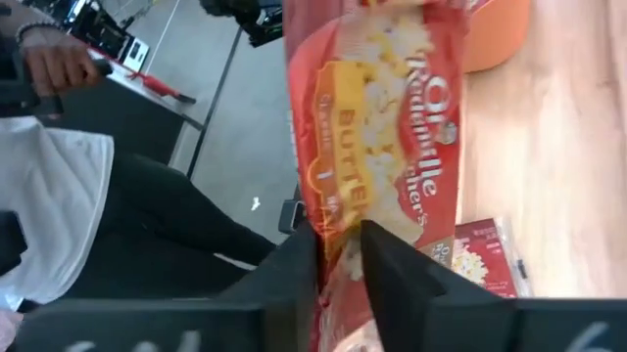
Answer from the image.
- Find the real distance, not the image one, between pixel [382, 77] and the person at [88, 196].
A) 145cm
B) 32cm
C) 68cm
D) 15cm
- C)
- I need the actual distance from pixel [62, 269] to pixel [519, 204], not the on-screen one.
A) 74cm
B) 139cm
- A)
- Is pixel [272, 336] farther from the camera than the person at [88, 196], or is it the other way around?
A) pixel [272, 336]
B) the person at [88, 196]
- B)
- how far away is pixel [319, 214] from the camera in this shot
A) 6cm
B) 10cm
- B)
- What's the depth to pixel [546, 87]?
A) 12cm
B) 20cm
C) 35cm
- C)
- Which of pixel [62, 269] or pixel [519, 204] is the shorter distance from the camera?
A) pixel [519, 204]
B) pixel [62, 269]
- A)
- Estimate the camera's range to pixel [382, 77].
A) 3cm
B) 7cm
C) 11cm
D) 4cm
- C)
